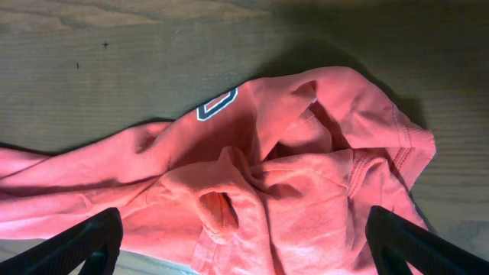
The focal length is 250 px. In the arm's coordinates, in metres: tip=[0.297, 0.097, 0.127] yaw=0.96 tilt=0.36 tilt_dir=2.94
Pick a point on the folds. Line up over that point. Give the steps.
Folds: at (290, 183)
Spot straight below the gripper: (260, 171)
Error right in the image ~ 0.022 m
Error up in the image ~ -0.010 m
Image right, in the arm's axes = (cos(yaw), sin(yaw)) = (cos(0.96), sin(0.96)) = (0.574, 0.819)
Image up, in the arm's axes = (-sin(yaw), cos(yaw)) = (-0.819, 0.574)
Move = error right * image right + error up * image up = 0.022 * (0.574, 0.819) + (-0.010) * (-0.819, 0.574) = (0.021, 0.012) m
New position = tip + move = (0.297, 0.097) + (0.021, 0.012) = (0.318, 0.109) m
Length of the move = sqrt(0.021**2 + 0.012**2) = 0.024 m
Lined up before moving (within 0.02 m)? 0.024 >= 0.02, so no
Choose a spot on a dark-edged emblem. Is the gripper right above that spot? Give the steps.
Dark-edged emblem: at (215, 105)
Spot straight below the gripper: (260, 171)
Error right in the image ~ -0.044 m
Error up in the image ~ 0.049 m
Image right, in the arm's axes = (cos(yaw), sin(yaw)) = (cos(0.96), sin(0.96)) = (0.574, 0.819)
Image up, in the arm's axes = (-sin(yaw), cos(yaw)) = (-0.819, 0.574)
Move = error right * image right + error up * image up = -0.044 * (0.574, 0.819) + 0.049 * (-0.819, 0.574) = (-0.065, -0.008) m
New position = tip + move = (0.297, 0.097) + (-0.065, -0.008) = (0.232, 0.089) m
Length of the move = sqrt((-0.065)**2 + (-0.008)**2) = 0.065 m
Lined up (within 0.02 m)? 0.065 >= 0.02, so no
